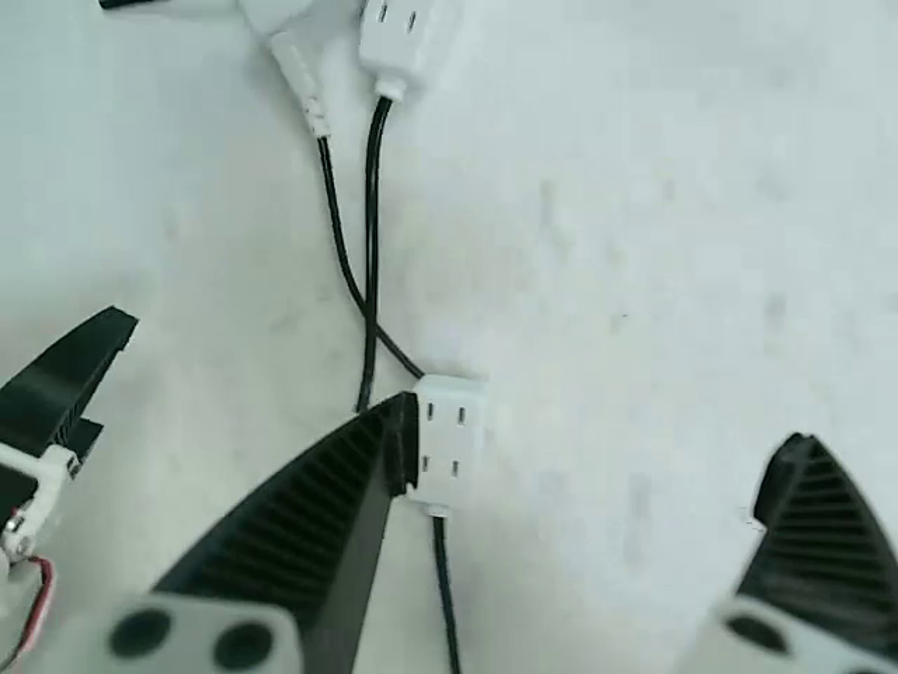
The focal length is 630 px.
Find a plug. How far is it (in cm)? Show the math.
Location: (451, 400)
Endpoints: (445, 516), (451, 379)
Size in the image = sqrt((451 - 445)^2 + (516 - 379)^2) = 137 px
Physical size: about 6.0 cm
Distance = focal length * physical size / size in the image = 630 * 6.0 / 137 = 27.6 cm
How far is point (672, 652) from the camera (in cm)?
25.1
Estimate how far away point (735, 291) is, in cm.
23.0
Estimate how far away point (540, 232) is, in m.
0.248
